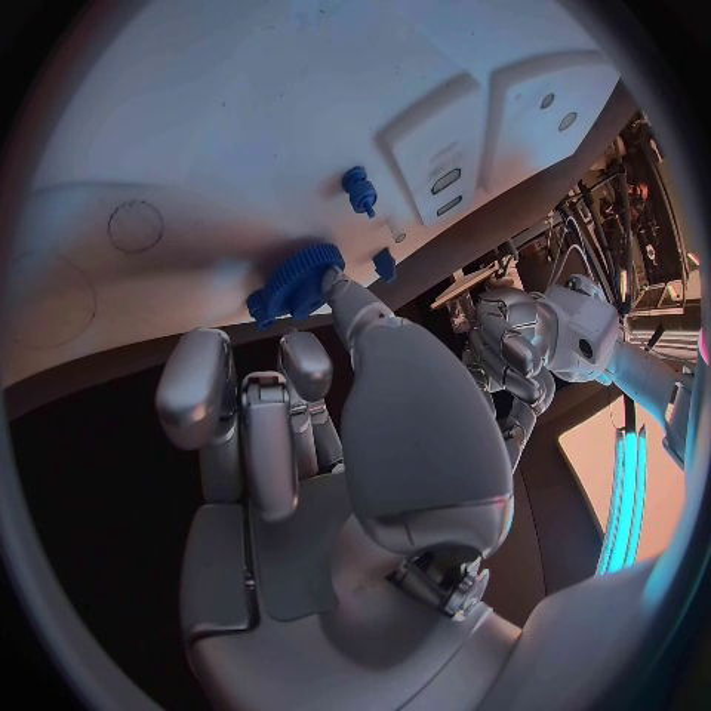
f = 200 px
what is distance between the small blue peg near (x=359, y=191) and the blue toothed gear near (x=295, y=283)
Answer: Roughly 59 mm.
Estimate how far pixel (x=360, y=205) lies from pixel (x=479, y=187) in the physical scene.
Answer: It comes to 127 mm.
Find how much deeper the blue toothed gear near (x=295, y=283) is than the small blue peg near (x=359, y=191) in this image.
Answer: The gap is 37 mm.
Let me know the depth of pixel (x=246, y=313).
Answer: 157 mm.
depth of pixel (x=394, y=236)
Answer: I'd say 134 mm.
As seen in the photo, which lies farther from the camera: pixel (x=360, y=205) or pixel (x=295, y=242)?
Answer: The farther one is pixel (x=295, y=242).
